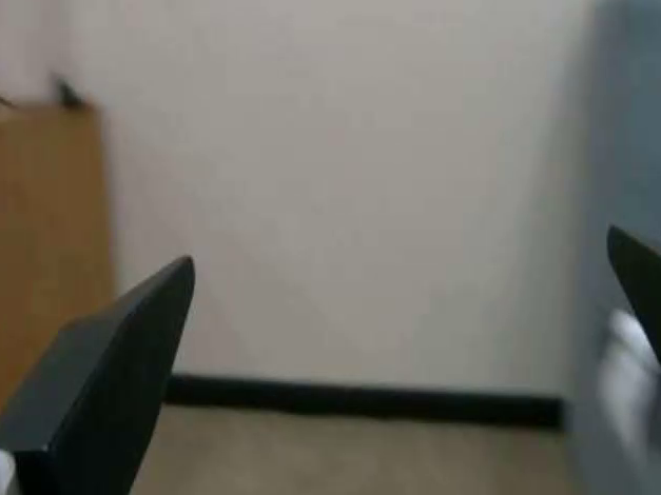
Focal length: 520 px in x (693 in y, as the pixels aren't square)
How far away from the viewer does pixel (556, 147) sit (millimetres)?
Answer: 821
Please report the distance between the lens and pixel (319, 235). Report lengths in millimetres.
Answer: 917
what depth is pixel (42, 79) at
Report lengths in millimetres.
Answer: 938
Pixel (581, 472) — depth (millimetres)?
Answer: 771
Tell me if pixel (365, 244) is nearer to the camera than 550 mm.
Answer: no
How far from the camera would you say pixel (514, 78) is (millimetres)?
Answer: 809
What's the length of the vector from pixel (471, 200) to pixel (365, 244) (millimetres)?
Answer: 191
